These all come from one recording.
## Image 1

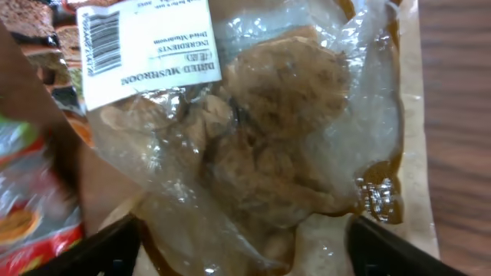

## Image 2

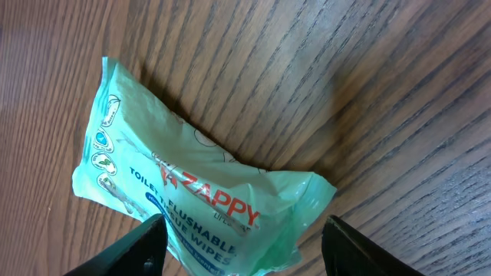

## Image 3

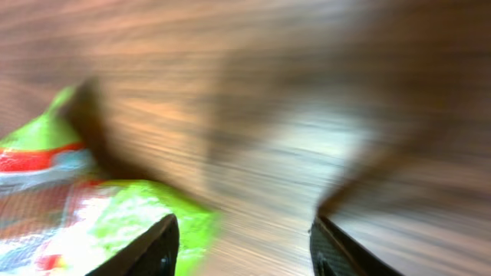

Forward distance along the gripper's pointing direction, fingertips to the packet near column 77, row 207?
18 mm
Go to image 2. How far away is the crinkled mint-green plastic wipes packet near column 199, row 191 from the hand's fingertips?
22 mm
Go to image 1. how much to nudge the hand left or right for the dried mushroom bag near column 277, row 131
right: 13 mm
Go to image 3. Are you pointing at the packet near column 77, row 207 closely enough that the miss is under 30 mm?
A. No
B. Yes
A. No
